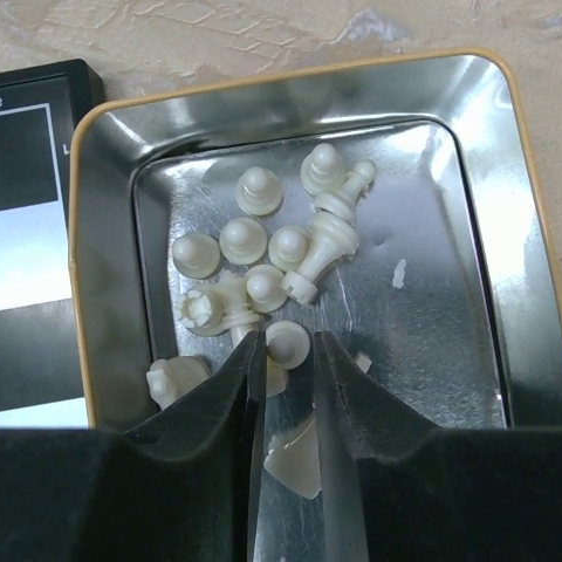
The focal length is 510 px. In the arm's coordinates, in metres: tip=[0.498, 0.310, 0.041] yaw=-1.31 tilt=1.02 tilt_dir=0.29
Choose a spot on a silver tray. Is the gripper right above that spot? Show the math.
Silver tray: pixel (459, 334)
Spot straight below the gripper: (291, 341)
Gap right in the picture ~ 0.055 m
Gap up in the picture ~ 0.003 m
Picture right, in the arm's axes = (cos(yaw), sin(yaw)) = (cos(-1.31), sin(-1.31)) = (0.258, -0.966)
Picture up, in the arm's axes = (-sin(yaw), cos(yaw)) = (0.966, 0.258)
Move = gap right * picture right + gap up * picture up = 0.055 * (0.258, -0.966) + 0.003 * (0.966, 0.258) = (0.017, -0.052) m
Target = tip + move = (0.498, 0.310) + (0.017, -0.052) = (0.515, 0.258) m
Distance to move = sqrt(0.017**2 + (-0.052)**2) = 0.055 m
Lined up (within 0.02 m)? 0.055 >= 0.02, so no
